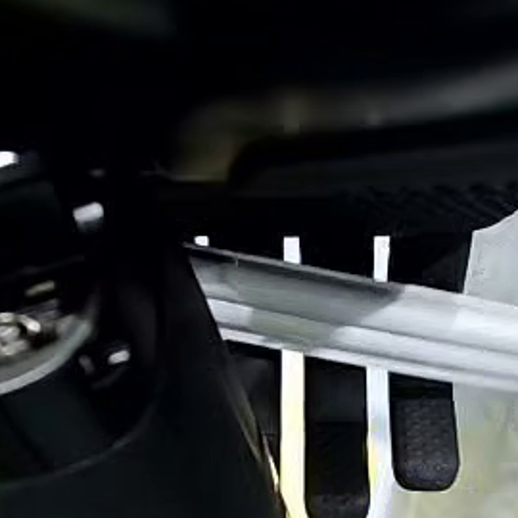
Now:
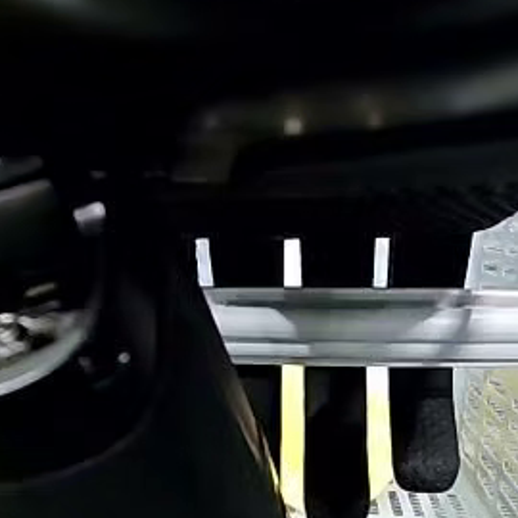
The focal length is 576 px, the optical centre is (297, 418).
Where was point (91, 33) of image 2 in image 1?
on the gripper
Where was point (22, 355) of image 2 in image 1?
on the gripper
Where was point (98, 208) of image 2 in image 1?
on the gripper
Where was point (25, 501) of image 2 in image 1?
on the gripper
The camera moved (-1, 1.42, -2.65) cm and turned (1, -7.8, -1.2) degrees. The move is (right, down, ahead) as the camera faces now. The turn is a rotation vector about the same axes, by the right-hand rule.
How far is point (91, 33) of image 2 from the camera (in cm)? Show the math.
Same point in image 1: it moves with the camera, so can't triangulate
Depth ≈ 4.7 cm
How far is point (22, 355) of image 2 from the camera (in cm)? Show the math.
Same point in image 1: it moves with the camera, so can't triangulate
Depth ≈ 5.7 cm
